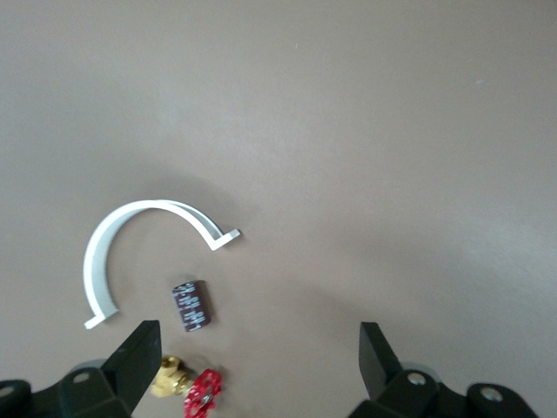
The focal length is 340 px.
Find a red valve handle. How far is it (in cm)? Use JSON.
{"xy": [204, 394], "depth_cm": 33.6}
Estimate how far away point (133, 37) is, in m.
0.364
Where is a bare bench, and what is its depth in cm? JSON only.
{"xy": [392, 131], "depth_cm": 32.8}
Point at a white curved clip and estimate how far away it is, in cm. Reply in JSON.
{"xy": [100, 252], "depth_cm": 37.5}
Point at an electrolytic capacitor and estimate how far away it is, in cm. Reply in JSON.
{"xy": [191, 306], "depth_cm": 34.6}
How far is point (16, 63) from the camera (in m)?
0.388
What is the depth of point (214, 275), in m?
0.367
